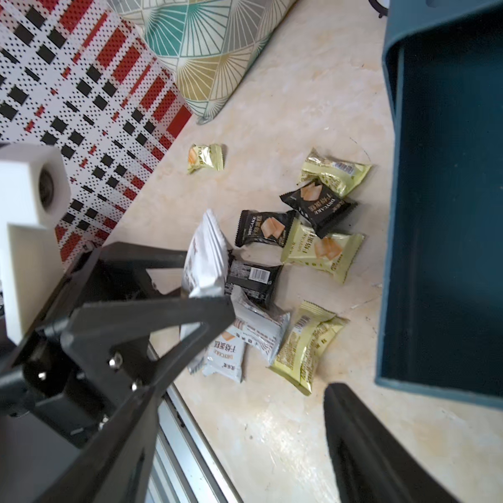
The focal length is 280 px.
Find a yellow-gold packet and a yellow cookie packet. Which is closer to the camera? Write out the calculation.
Yellow-gold packet: at (205, 154), depth ~ 48.7 cm
Yellow cookie packet: at (316, 323), depth ~ 28.6 cm
Comparison: 28.6 < 48.7
Answer: yellow cookie packet
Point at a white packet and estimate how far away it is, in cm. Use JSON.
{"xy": [255, 327], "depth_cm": 31.1}
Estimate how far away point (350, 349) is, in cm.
28.1
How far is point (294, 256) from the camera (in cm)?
33.4
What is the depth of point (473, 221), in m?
0.130
